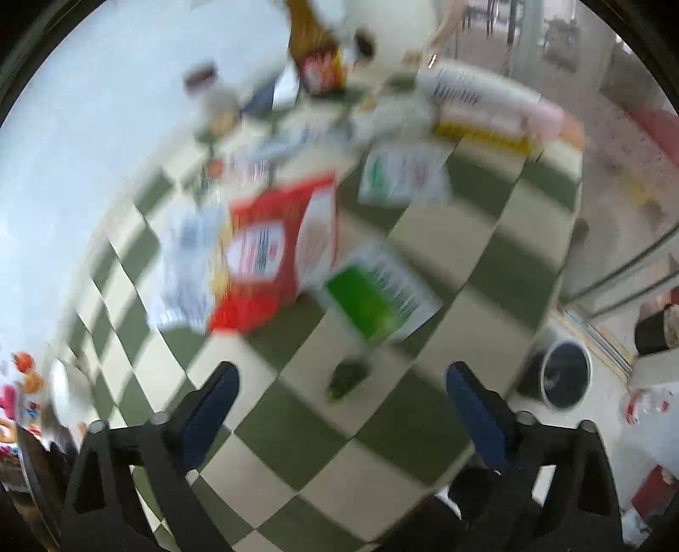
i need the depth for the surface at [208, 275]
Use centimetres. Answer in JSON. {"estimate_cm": 29.2}
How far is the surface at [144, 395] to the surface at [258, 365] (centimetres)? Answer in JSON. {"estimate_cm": 18.3}
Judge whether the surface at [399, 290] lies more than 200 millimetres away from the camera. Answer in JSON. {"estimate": true}
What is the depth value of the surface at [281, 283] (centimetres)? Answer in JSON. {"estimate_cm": 27.3}
